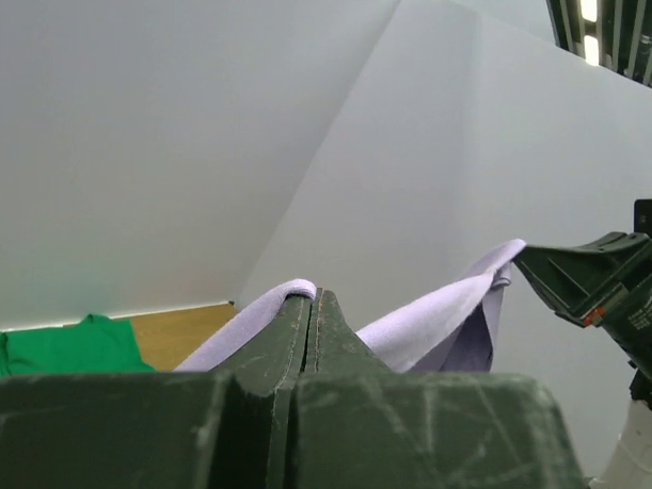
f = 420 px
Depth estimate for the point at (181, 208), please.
About 87.4 centimetres.
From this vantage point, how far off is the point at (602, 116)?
About 71.0 centimetres.
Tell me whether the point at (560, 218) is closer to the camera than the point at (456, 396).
Nope.
